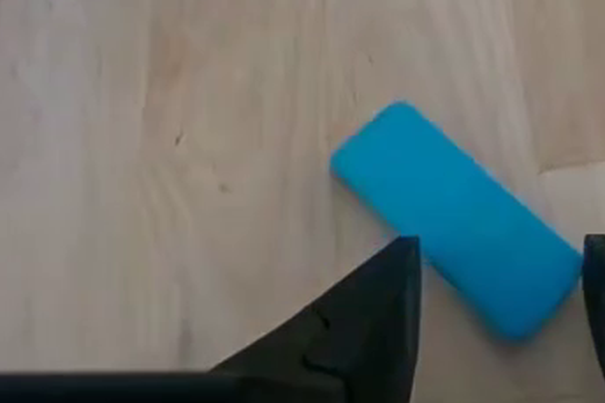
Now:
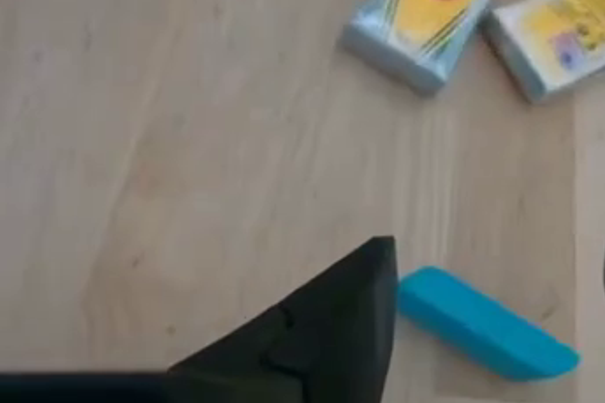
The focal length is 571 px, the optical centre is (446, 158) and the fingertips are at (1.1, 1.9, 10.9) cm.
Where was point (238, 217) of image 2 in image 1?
[263, 69]
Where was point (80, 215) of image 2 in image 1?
[117, 118]
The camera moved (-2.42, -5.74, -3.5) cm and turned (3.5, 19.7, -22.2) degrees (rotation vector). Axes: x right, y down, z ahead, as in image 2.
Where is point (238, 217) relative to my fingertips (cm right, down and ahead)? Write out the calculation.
Same point in image 1: (263, 69)
Lens distortion: small
With the camera's turn undone = (263, 69) rotated by (-3.5, -19.7, 22.2) degrees = (72, -24)
Parallax in y = -24 - 217 = -241 px
Pixels from centre = -24 - 158 = -182 px
Depth = (focal length · move down - pixels from centre · move ahead) / parallax = (571 · (-5.74) - (-182) · (-3.5)) / (-241) = (-3277.54 - 637) / (-241) = -3914.54 / (-241) = 16.2 cm
Right of the camera = (x - centre x) · depth / focal length = (238 - 446) · 16.2 / 571 = -5.9 cm
Down from the camera = (y - centre y) · depth / focal length = (217 - 158) · 16.2 / 571 = 1.7 cm
From the fingertips = (right, down, depth) - fingertips = (-5.9, 1.7, 16.2) - (1.1, 1.9, 10.9) = (-7.0, -0.2, 5.3) cm
Would the fingertips close on that exact spot? no
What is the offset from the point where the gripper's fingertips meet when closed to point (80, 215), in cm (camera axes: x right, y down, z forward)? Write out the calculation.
Same point in image 1: (117, 118)
Lens distortion: small
With the camera's turn undone = (117, 118) rotated by (-3.5, -19.7, 22.2) degrees = (-161, -59)
Parallax in y = -59 - 215 = -274 px
Pixels from centre = -59 - 158 = -217 px
Depth = (focal length · move down - pixels from centre · move ahead) / parallax = (571 · (-5.74) - (-217) · (-3.5)) / (-274) = (-3277.54 - 759.5) / (-274) = -4037.04 / (-274) = 14.7 cm
Right of the camera = (x - centre x) · depth / focal length = (80 - 446) · 14.7 / 571 = -9.4 cm
Down from the camera = (y - centre y) · depth / focal length = (215 - 158) · 14.7 / 571 = 1.5 cm
From the fingertips = (right, down, depth) - fingertips = (-9.4, 1.5, 14.7) - (1.1, 1.9, 10.9) = (-10.5, -0.4, 3.8) cm
Would the fingertips close on that exact spot? no
